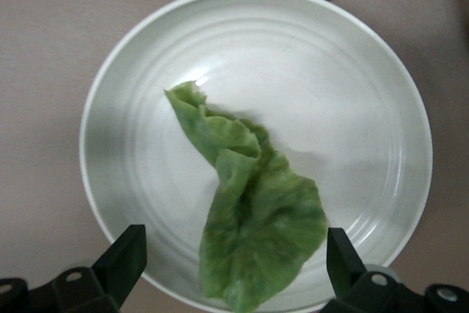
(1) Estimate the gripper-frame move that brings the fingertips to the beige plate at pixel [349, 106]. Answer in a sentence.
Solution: Move the gripper 6 cm to the right, 7 cm up and 2 cm forward.
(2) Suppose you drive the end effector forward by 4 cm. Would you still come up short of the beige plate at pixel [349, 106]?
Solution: nope
